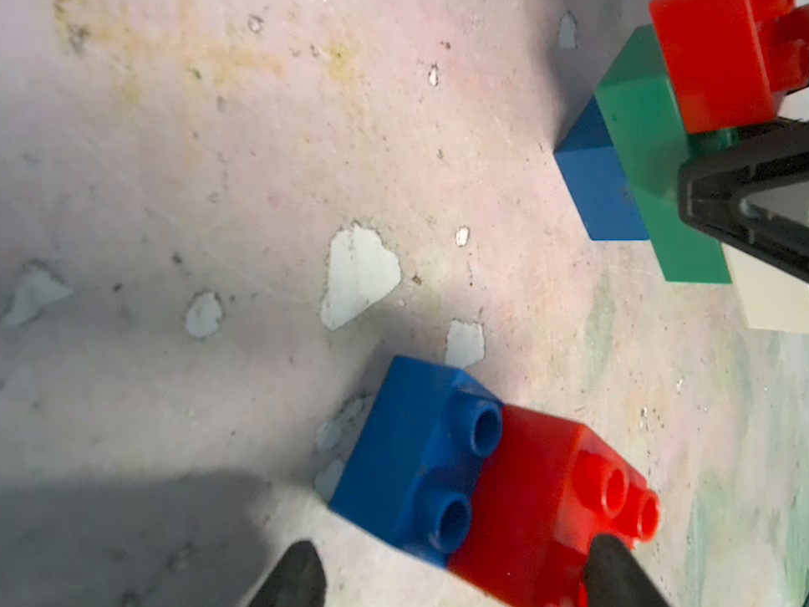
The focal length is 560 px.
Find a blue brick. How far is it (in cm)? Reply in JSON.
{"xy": [433, 429], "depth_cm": 10.0}
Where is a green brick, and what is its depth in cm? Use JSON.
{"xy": [633, 91], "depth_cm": 13.0}
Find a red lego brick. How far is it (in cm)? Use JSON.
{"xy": [562, 492], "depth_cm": 9.6}
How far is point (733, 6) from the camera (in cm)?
10.9
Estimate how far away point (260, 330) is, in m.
0.095
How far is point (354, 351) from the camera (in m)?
0.109
